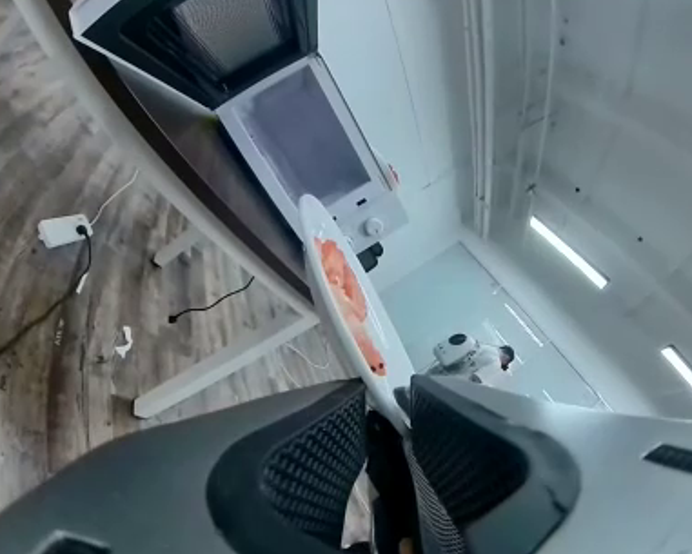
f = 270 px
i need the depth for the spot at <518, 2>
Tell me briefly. 141 cm.
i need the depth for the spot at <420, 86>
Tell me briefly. About 228 cm from the camera.
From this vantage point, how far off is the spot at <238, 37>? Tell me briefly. 29 cm or so.
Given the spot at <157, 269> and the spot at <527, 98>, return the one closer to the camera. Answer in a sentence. The spot at <157, 269> sits closer.
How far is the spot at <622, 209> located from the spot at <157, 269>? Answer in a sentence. They're about 419 cm apart.
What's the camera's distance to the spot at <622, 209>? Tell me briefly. Approximately 213 cm.
